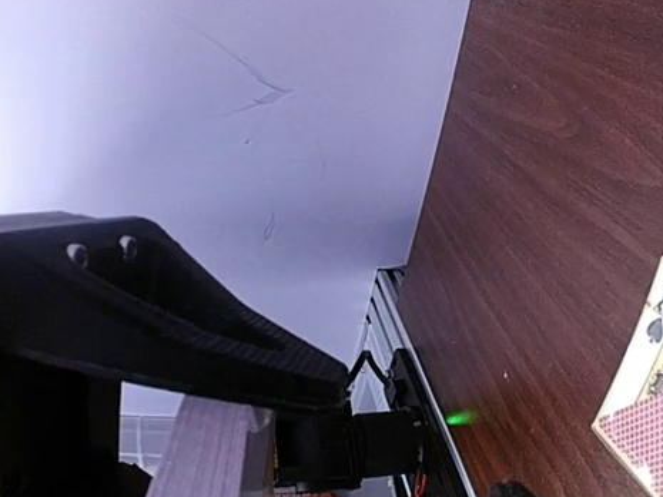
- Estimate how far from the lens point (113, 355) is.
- approximately 83 mm
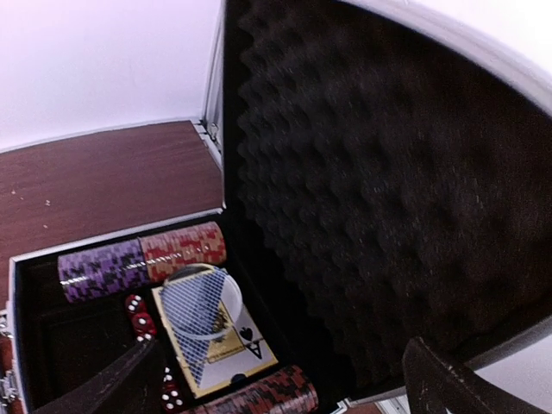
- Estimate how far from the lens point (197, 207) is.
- approximately 311 mm
